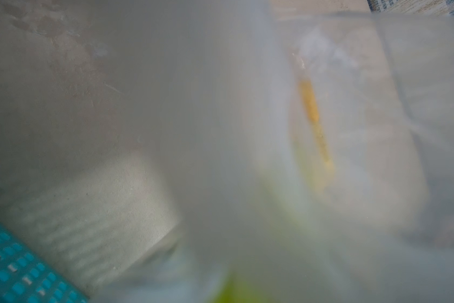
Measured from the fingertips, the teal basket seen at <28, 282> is 17 cm away.
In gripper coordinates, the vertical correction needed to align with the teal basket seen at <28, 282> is 6 cm down.
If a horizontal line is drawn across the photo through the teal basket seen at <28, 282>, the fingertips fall above it.
